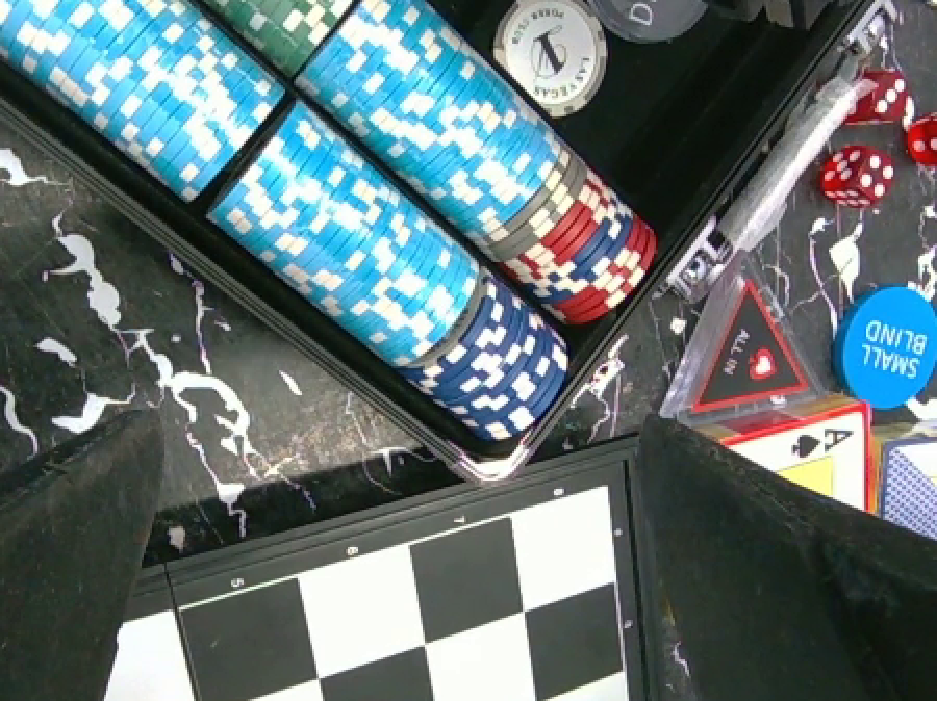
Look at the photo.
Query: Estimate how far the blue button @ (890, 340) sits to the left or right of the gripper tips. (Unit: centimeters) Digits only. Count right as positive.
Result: +19.4
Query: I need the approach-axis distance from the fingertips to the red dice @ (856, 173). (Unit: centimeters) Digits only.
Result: 15.2
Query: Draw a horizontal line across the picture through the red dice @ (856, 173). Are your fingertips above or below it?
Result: Below
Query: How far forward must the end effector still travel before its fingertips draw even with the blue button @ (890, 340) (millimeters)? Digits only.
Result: 125
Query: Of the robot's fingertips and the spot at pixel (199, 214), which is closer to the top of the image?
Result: The spot at pixel (199, 214)
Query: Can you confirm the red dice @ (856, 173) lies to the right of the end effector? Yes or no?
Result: Yes
